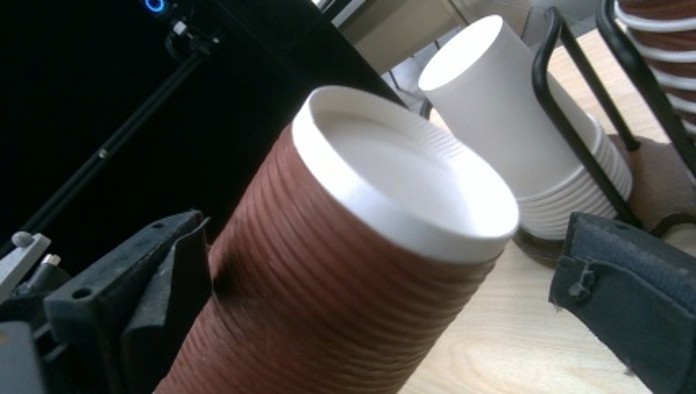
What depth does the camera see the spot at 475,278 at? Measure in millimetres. 68 millimetres.
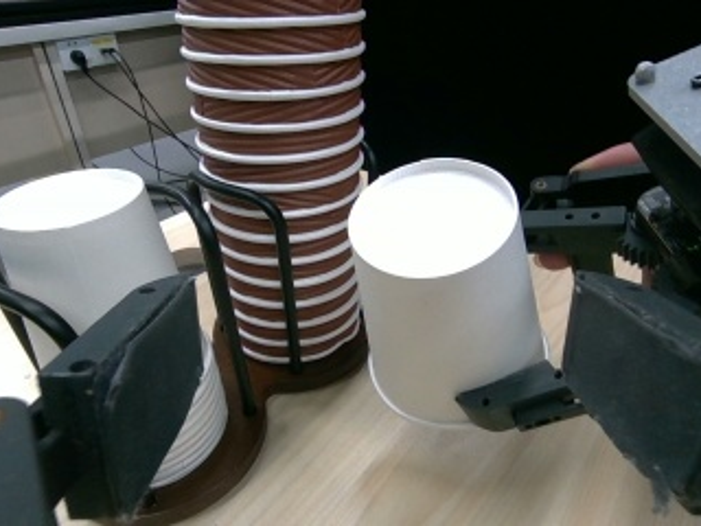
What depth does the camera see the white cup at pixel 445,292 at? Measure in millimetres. 147 millimetres.
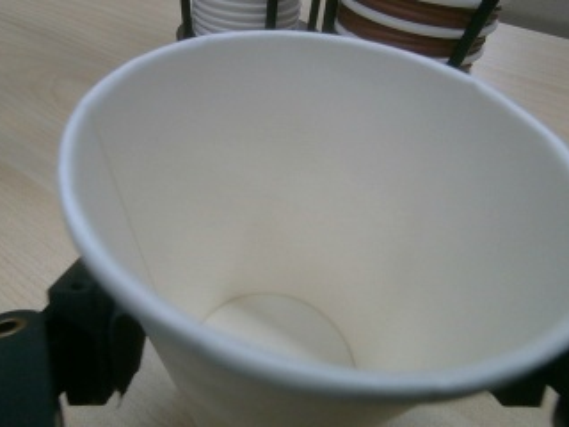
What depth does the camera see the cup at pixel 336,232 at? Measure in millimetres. 101 millimetres.
